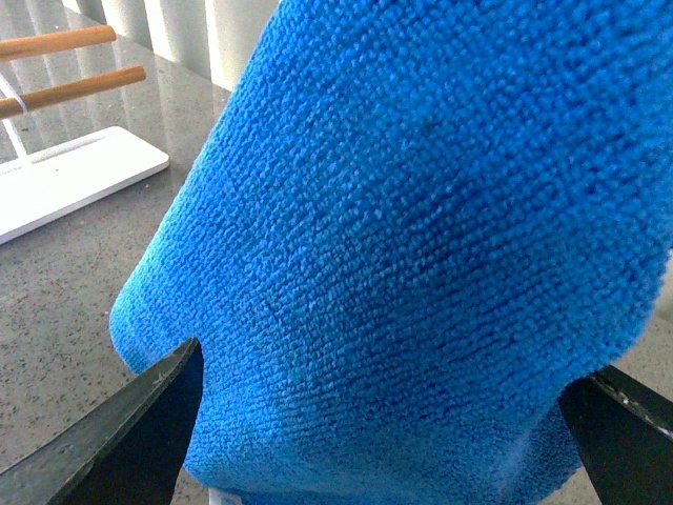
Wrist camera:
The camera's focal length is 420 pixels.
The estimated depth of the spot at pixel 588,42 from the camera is 5.9 cm.
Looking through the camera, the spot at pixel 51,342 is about 31.7 cm away.
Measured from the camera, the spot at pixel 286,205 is 8.4 cm away.
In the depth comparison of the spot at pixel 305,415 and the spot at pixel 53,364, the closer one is the spot at pixel 305,415.
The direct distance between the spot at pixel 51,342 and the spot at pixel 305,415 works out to 30.4 cm.
